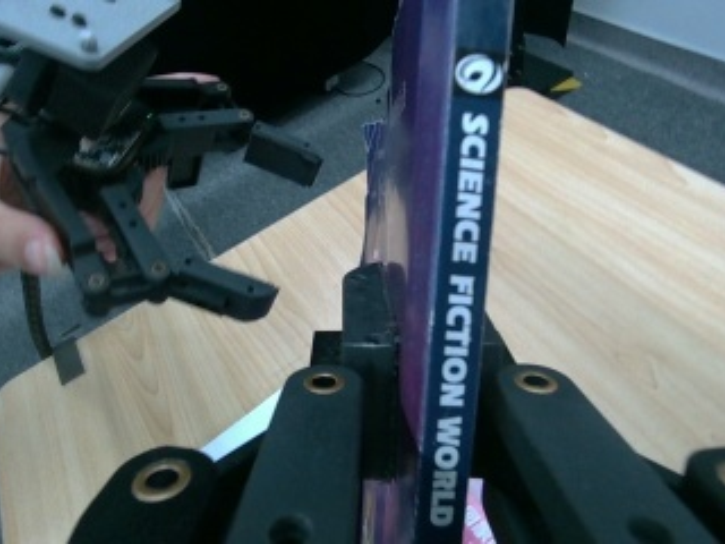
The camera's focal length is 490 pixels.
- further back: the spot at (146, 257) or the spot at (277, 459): the spot at (146, 257)
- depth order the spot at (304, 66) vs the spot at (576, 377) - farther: the spot at (304, 66)
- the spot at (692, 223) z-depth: 0.390 m
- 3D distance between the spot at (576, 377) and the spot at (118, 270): 0.286 m
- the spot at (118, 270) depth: 0.189 m
